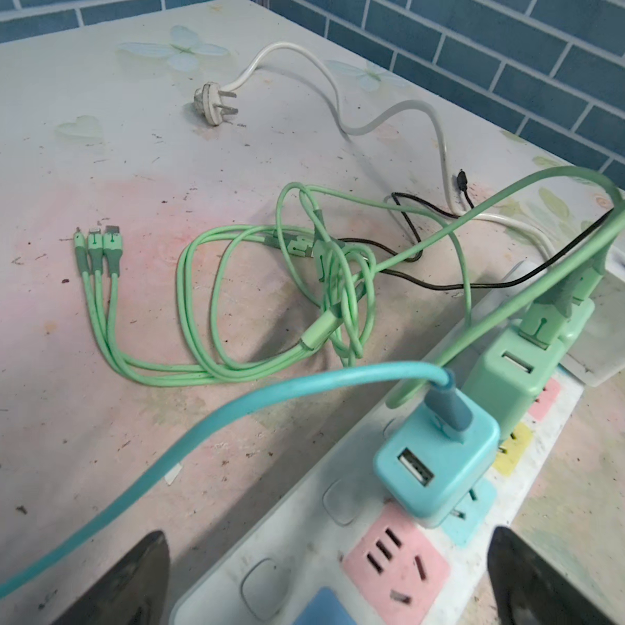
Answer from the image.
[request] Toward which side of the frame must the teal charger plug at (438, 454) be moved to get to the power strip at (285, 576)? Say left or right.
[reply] left
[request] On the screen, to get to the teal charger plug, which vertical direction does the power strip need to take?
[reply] up
